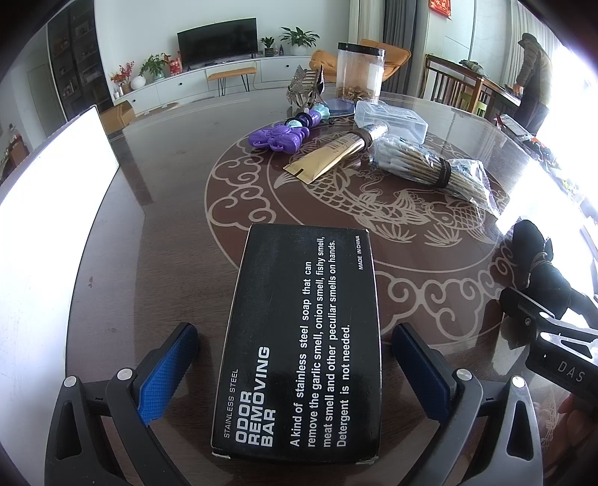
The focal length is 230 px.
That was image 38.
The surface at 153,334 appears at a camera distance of four inches.
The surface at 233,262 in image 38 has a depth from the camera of six inches.
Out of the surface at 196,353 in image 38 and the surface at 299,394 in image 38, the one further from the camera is the surface at 196,353 in image 38.
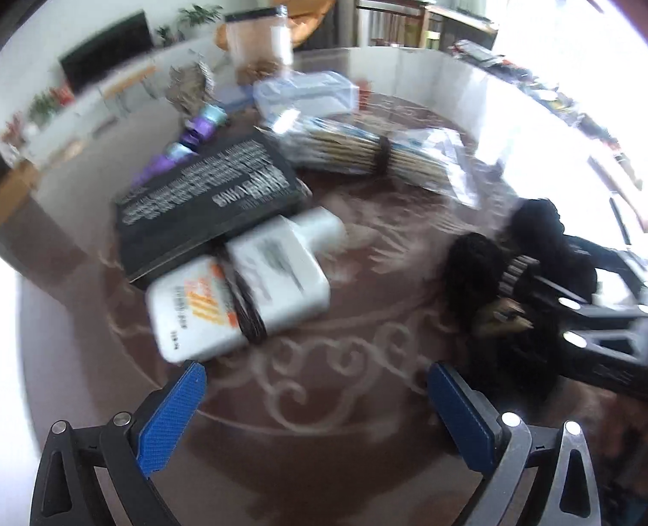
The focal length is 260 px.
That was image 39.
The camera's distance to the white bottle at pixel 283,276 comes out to five inches.
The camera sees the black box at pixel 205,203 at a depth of five inches.
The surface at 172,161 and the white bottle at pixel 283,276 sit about six inches from each other.
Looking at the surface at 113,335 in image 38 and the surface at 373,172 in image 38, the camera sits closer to the surface at 113,335 in image 38.
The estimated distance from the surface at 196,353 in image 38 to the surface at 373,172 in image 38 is eight inches.
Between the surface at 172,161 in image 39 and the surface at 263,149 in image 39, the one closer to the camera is the surface at 263,149 in image 39.
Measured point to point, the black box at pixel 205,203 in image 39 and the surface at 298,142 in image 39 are three inches apart.
